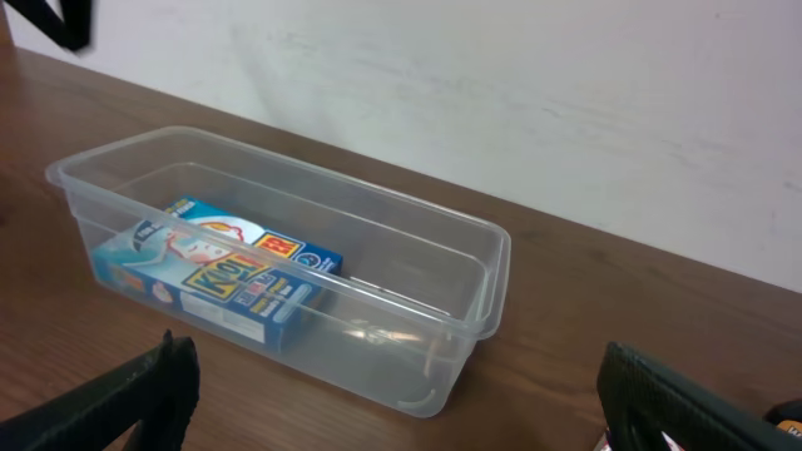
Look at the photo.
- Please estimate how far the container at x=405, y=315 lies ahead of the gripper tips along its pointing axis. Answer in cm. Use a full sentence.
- Looking down the gripper's axis, the fingertips are behind the container at x=405, y=315 by 11.3 cm.
